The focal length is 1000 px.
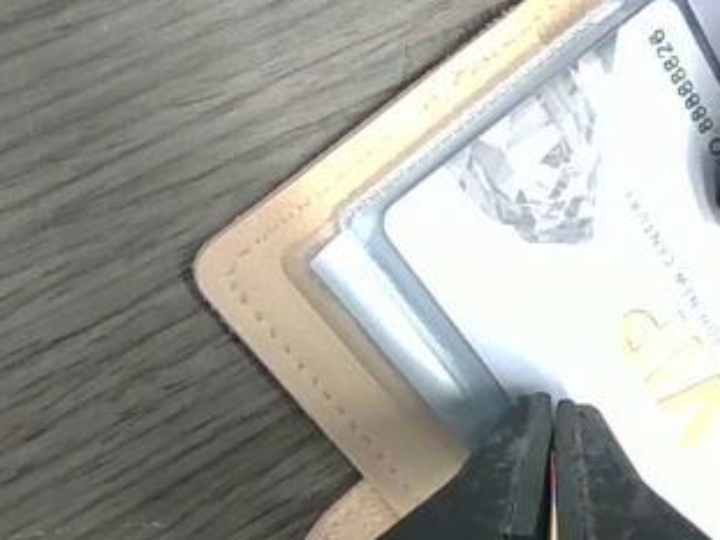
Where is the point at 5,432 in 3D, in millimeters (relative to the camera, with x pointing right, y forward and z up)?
(-42, 133, -20)

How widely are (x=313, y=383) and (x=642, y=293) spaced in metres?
0.051

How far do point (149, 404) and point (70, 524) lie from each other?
18 mm

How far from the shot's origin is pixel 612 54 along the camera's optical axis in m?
0.146

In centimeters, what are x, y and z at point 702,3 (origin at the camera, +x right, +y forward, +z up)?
(5.3, 14.8, 4.1)

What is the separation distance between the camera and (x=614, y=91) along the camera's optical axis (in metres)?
0.146

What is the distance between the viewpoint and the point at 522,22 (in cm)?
14.4

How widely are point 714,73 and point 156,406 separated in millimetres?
95

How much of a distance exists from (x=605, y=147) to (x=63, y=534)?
0.091 meters

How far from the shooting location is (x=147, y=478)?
0.139 meters

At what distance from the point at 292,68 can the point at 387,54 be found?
0.013m

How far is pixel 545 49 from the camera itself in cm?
14.4

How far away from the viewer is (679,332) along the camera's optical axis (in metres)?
0.153

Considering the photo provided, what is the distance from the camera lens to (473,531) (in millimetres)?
94

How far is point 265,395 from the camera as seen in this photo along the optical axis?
0.465 feet

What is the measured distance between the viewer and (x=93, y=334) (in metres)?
0.134

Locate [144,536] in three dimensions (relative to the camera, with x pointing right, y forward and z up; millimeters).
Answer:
(-28, 140, -35)

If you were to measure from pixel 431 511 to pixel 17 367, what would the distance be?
6.0cm
